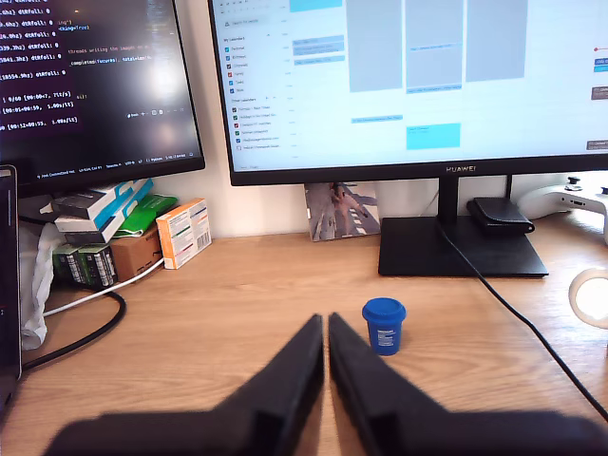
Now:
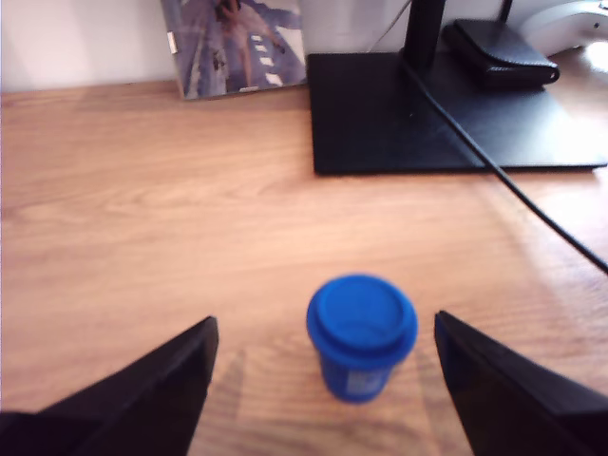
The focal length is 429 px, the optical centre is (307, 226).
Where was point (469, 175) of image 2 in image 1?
[465, 277]
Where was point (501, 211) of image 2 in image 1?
[477, 294]
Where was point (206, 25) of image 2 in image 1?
[326, 204]
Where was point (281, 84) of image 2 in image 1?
[365, 233]
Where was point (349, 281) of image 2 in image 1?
[380, 298]
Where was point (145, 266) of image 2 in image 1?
[295, 307]
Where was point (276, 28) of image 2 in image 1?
[363, 205]
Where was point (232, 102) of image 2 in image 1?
[337, 242]
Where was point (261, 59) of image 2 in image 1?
[354, 220]
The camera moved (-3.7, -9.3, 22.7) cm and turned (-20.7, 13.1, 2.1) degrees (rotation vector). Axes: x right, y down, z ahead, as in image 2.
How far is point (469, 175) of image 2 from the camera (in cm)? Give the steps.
Match in image 1: (465, 277)
Lens distortion: small
With the camera's turn undone = (465, 277) rotated by (20.7, -13.1, -2.1) degrees = (361, 117)
Disparity in x = 361 - 469 = -108 px
Pixels from centre = 361 - 307 = 54 px
Depth = (focal length * move right - pixels from centre * move ahead) / disparity = (429 * (-3.7) - 54 * 22.7) / (-108) = (-1587.3 - 1225.8) / (-108) = -2813.1 / (-108) = 26.0 cm
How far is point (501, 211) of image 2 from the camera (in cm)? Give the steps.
Match in image 1: (477, 294)
Lens distortion: small
With the camera's turn undone = (477, 294) rotated by (20.7, -13.1, -2.1) degrees = (371, 133)
Disparity in x = 371 - 501 = -130 px
Pixels from centre = 371 - 307 = 64 px
Depth = (focal length * move right - pixels from centre * move ahead) / disparity = (429 * (-3.7) - 64 * 22.7) / (-130) = (-1587.3 - 1452.8) / (-130) = -3040.1 / (-130) = 23.4 cm
